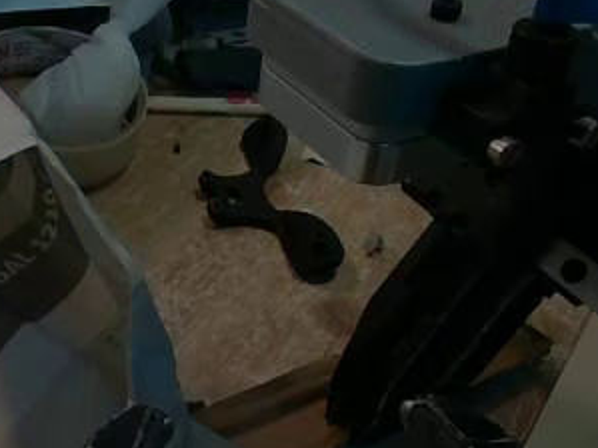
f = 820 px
- Between the point at (487, 387) and the point at (173, 5), how far is it?
A) 26.7 cm
B) 16.4 cm
C) 71.0 cm
D) 43.5 cm
- A) 26.7 cm
- Is the point at (173, 5) further back in the scene than the point at (597, 285)?
A) No
B) Yes
- B) Yes
- How distant is the point at (179, 97) from the point at (63, 409)?
A) 32.5 cm
B) 23.0 cm
C) 16.3 cm
- B) 23.0 cm
- How long would a straight line from the point at (597, 285) to the point at (197, 391) be?
A) 5.8 cm
B) 2.7 cm
C) 1.3 cm
D) 12.5 cm
- D) 12.5 cm
